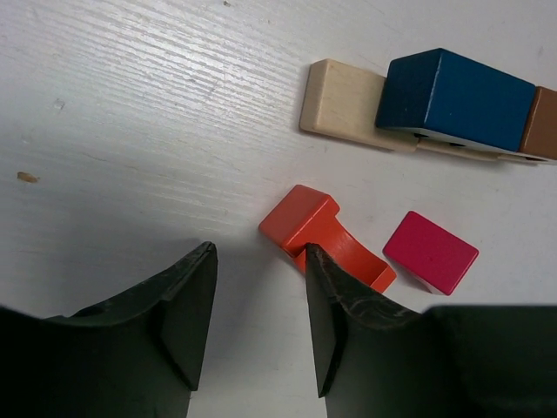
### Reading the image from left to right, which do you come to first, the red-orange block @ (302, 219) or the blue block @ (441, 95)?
The red-orange block.

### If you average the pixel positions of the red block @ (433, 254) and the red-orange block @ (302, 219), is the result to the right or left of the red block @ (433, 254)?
Left.

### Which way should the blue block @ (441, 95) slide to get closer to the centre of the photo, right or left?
Left.

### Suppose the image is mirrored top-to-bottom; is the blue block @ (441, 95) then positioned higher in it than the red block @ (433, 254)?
No.

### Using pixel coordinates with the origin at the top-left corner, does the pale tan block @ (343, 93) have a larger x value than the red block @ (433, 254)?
No.

